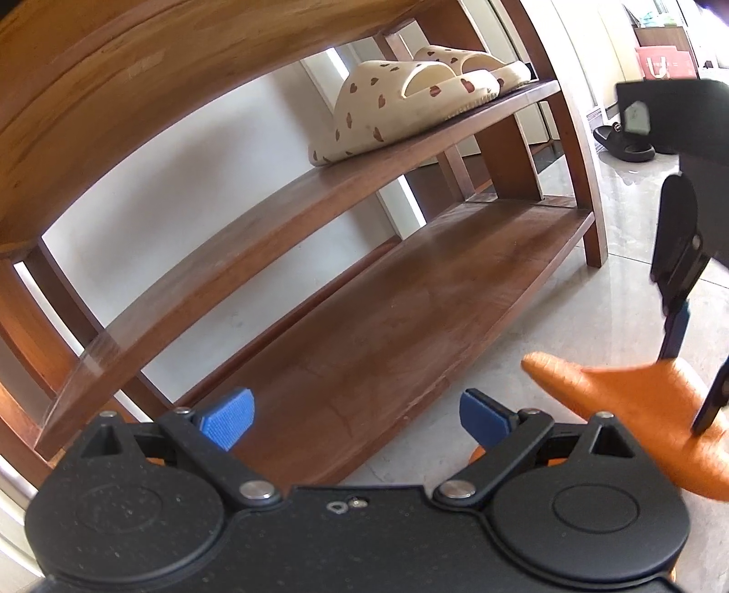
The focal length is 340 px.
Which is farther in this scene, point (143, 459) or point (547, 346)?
point (547, 346)

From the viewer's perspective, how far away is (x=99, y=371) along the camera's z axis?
17.3 centimetres

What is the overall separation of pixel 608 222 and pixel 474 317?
1.361 ft

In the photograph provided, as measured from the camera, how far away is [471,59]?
0.273 metres

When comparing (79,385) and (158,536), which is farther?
(79,385)

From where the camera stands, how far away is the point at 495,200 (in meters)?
0.522

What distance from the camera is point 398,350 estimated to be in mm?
353

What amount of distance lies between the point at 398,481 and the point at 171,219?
1.610ft

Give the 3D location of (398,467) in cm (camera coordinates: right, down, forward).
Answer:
(4.5, 17.0, 35.1)

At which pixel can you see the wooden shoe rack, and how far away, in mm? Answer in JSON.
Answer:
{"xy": [365, 319], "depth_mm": 430}

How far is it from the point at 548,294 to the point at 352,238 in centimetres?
35.6

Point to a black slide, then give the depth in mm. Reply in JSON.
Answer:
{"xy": [622, 144], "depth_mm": 600}

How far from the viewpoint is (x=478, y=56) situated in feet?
0.896

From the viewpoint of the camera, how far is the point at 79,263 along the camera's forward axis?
0.407m

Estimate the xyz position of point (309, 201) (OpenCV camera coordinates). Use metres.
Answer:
(-0.033, -0.076, 0.218)

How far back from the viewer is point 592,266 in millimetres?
424

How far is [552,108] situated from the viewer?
0.309m

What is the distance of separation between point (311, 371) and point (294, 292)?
23.5 cm

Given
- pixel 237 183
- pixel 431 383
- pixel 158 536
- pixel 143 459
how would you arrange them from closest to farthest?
pixel 158 536
pixel 143 459
pixel 431 383
pixel 237 183
